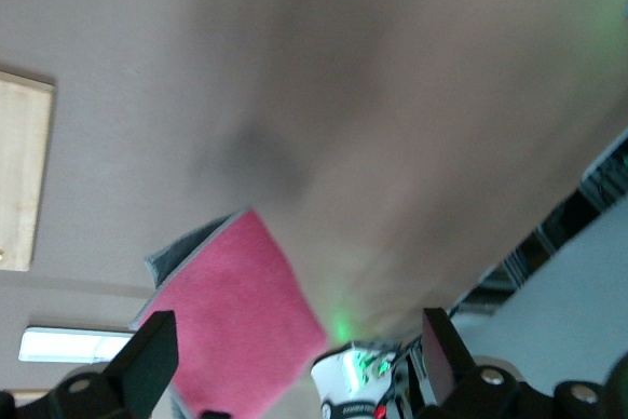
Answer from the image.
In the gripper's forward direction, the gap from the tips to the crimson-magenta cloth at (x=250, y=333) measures 21.0 centimeters.
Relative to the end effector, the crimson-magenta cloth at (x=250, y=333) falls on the left.
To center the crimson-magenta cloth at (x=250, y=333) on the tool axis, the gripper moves 5.9 centimeters left and 12.5 centimeters down.
